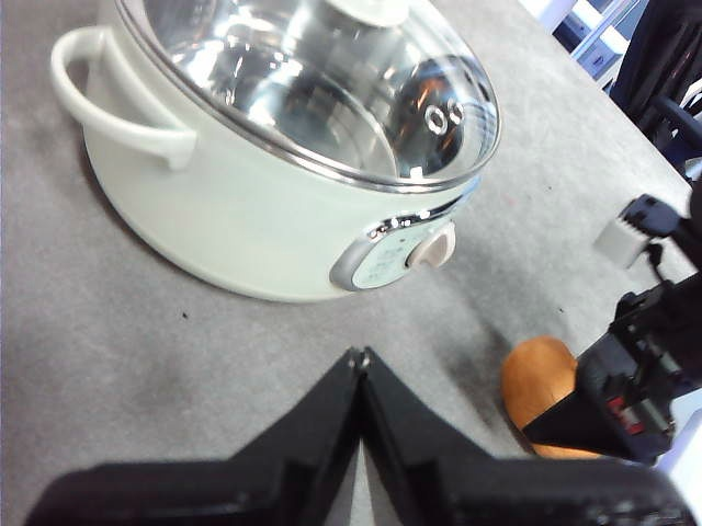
Operator: Tell me which of point 70,217 and the potato at pixel 540,378 is more distant from the lens.
Robot: The potato at pixel 540,378.
Operator: Using depth, how far is point 137,373 from the potato at pixel 540,378? In metres, please.
Robot: 0.262 m.
Operator: Let me know the depth of point 269,326. In metres, please.
Robot: 0.328 m.
Operator: Let me know the depth of point 4,105. In metres, please.
Robot: 0.328 m.
Operator: Estimate how far from the lens point 416,284 is. In metres, please.
Robot: 0.411 m.
